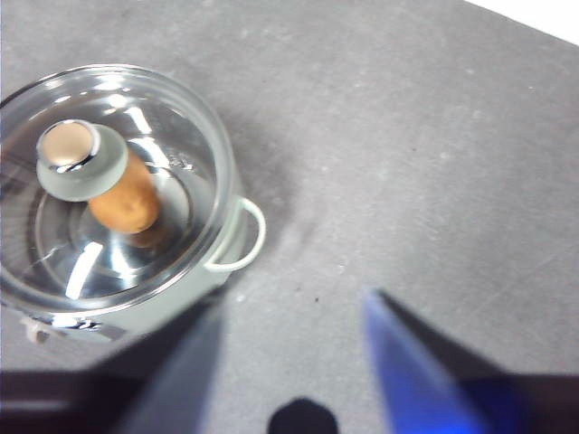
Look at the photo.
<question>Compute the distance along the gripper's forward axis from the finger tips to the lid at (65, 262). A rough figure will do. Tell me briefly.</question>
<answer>About 10in along the axis.</answer>
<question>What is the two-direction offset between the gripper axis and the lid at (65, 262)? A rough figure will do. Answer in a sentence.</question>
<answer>It's 9in to the left and 5in down in the gripper's frame.</answer>
